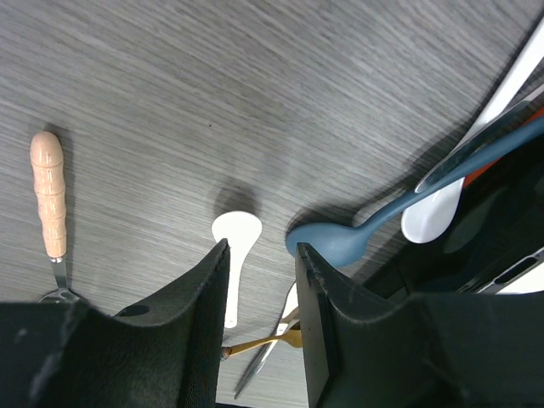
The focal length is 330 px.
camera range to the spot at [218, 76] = 12.8 cm.
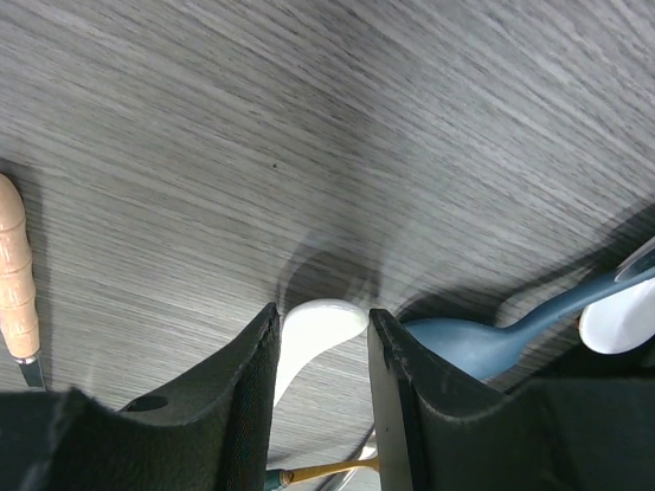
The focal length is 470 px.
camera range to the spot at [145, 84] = 10.0 cm.
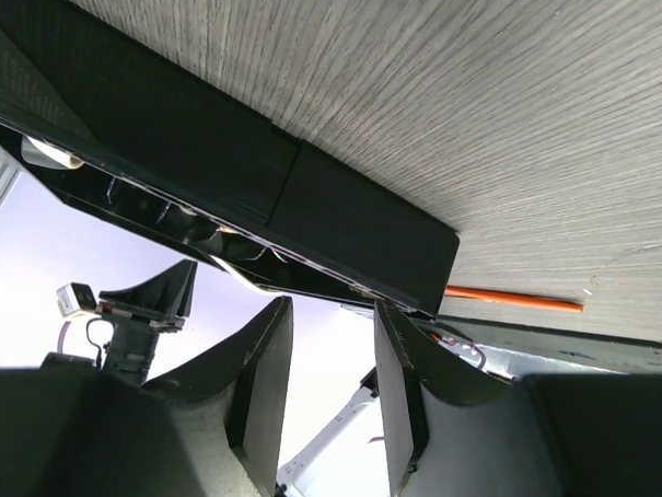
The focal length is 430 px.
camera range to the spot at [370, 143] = 17.8 cm.
